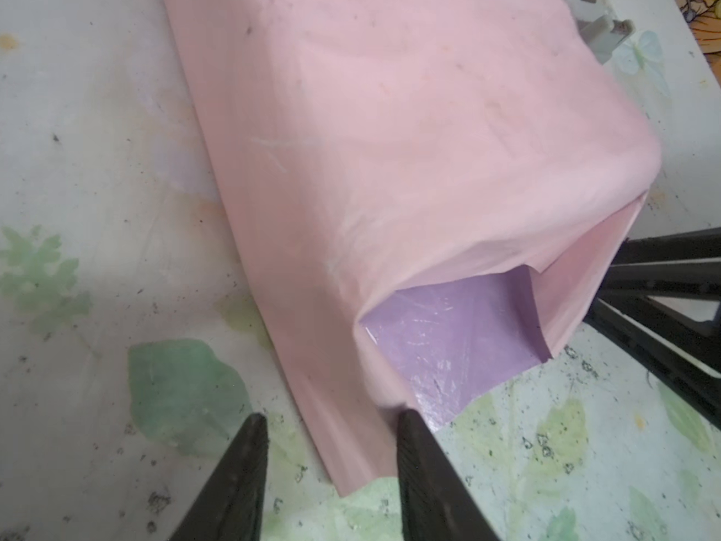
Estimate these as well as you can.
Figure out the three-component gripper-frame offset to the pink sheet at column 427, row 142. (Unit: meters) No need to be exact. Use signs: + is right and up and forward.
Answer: [0.02, 0.06, 0.03]
